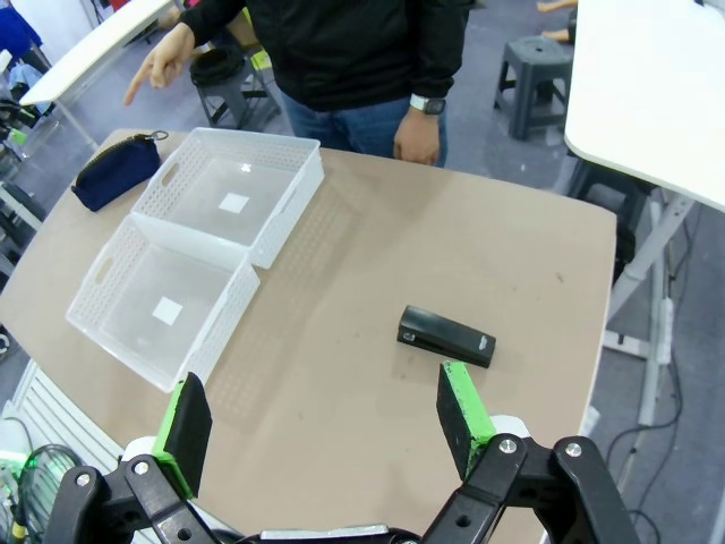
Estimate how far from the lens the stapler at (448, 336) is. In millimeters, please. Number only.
453

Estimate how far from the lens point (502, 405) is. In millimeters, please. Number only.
444

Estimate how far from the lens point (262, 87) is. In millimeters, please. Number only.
2103

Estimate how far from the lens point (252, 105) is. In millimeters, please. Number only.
2125

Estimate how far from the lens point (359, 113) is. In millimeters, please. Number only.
766

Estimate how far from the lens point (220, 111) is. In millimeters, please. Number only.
2143

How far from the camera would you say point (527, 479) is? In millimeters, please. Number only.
93

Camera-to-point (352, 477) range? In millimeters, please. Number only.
437

